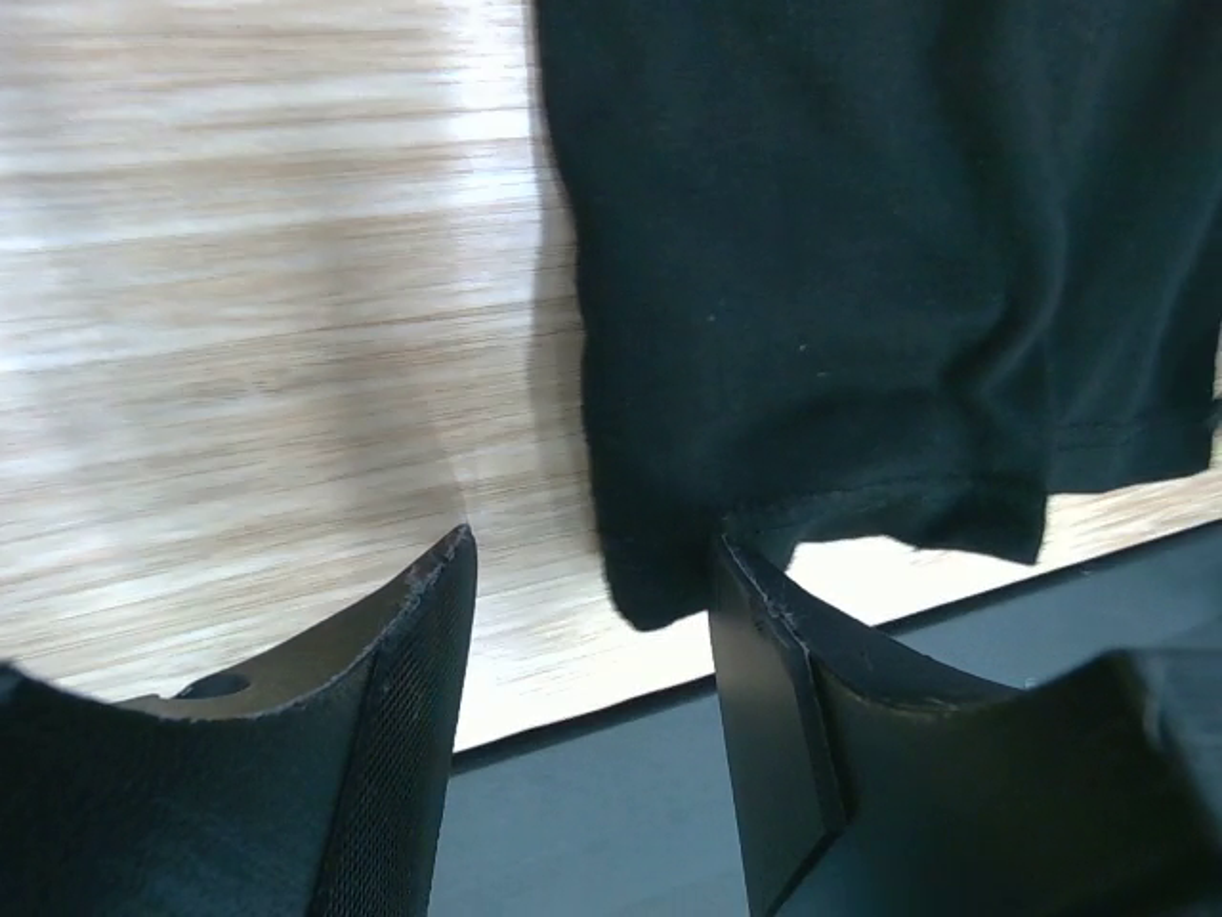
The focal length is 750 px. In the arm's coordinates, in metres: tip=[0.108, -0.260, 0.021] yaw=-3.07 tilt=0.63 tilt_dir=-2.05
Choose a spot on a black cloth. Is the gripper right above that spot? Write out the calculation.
Black cloth: pixel (902, 239)
Going straight down, the gripper lands at: (576, 530)
Gap right in the image ≈ 0.071 m
Gap up in the image ≈ 0.058 m
Image right, in the arm's axes = (cos(yaw), sin(yaw)) = (cos(-3.07), sin(-3.07)) = (-0.997, -0.072)
Image up, in the arm's axes = (-sin(yaw), cos(yaw)) = (0.072, -0.997)
Move = gap right × image right + gap up × image up = 0.071 × (-0.997, -0.072) + 0.058 × (0.072, -0.997) = (-0.067, -0.063) m
Target = tip + move = (0.108, -0.260) + (-0.067, -0.063) = (0.041, -0.323) m
Length of the move = √((-0.067)² + (-0.063)²) = 0.092 m
Lined up (within 0.02 m)? 0.092 ≥ 0.02, so no
